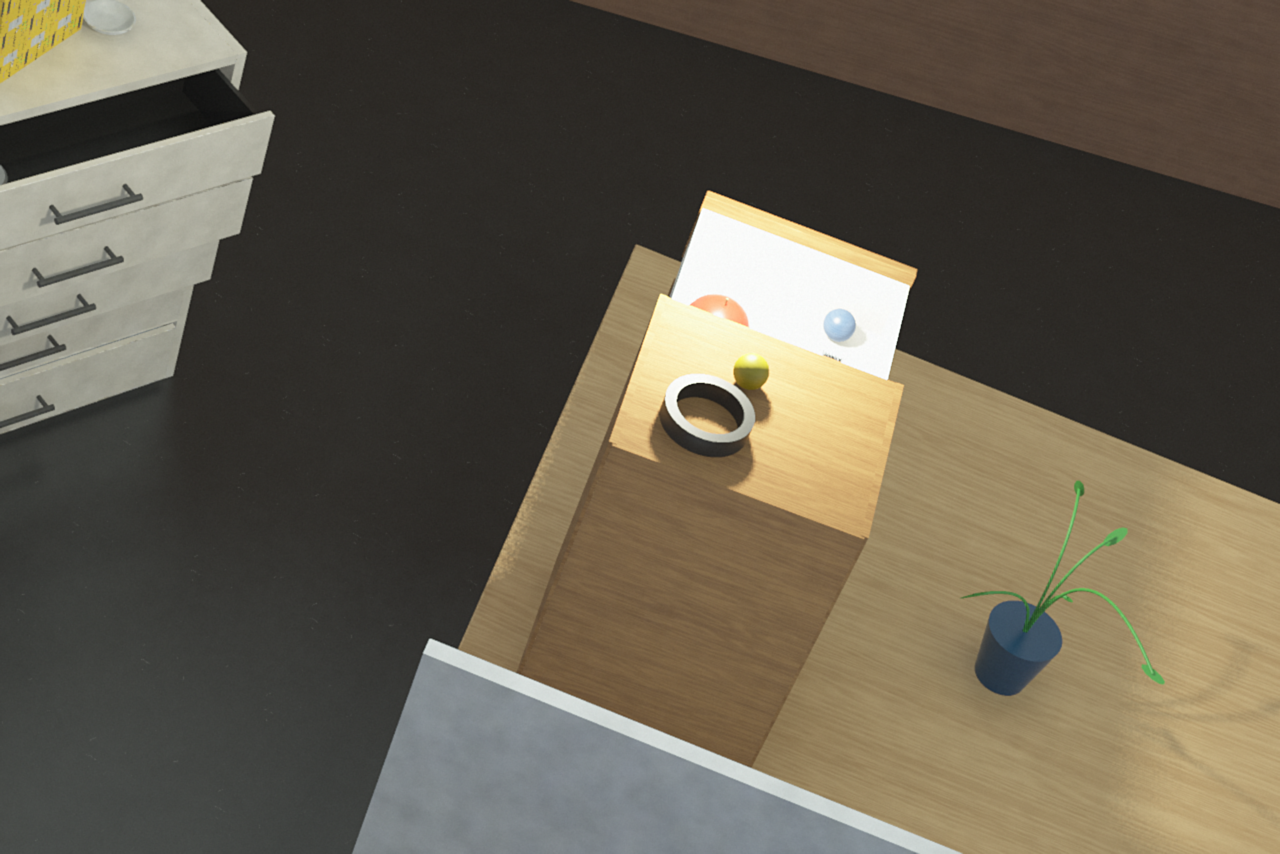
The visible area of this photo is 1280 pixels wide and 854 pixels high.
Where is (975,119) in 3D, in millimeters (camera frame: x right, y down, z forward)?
(717, -658, 5787)

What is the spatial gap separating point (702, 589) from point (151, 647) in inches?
59.47

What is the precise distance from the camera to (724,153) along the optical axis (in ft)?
17.91

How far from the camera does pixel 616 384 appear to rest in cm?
356.2

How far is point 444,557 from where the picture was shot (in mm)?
4485

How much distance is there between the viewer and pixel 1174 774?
3354 mm

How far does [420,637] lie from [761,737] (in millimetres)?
1379

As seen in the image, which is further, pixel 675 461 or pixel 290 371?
pixel 290 371

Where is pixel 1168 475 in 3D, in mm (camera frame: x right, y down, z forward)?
(732, 67, 3748)

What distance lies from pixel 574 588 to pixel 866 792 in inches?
18.83

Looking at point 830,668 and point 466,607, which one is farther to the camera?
point 466,607

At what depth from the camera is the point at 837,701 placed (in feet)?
10.76

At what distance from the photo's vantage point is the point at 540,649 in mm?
3047

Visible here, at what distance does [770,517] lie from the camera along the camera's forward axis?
2.84 m

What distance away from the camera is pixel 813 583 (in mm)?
2886

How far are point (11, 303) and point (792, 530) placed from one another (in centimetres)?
167.9

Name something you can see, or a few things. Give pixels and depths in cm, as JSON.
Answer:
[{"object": "ball", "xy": [839, 324], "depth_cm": 317.8}]

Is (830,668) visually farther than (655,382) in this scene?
Yes
